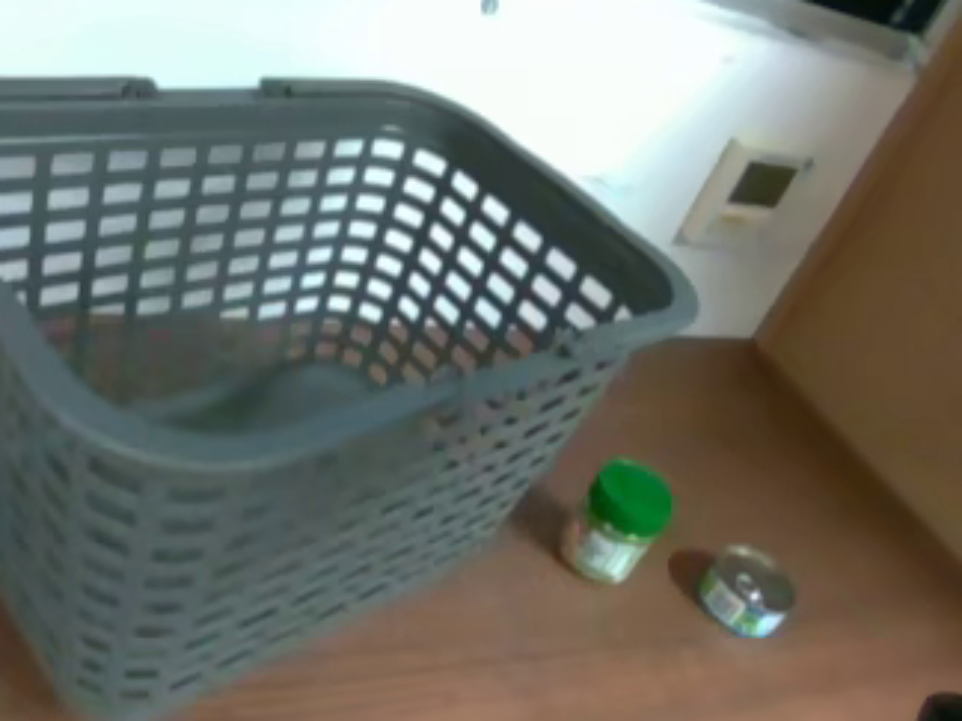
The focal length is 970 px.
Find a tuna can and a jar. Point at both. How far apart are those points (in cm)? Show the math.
Tuna can: at (746, 591), depth ≈ 81.5 cm
Jar: at (622, 517), depth ≈ 76.0 cm
Gap across the image ≈ 13.6 cm
Depth gap = 81.5 - 76.0 = 5.5 cm
Distance = √(gap across the image² + depth gap²) = √(13.6² + 5.5²) = 14.7 cm
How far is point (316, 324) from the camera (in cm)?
81.1
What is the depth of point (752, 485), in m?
1.001
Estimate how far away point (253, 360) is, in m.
0.785
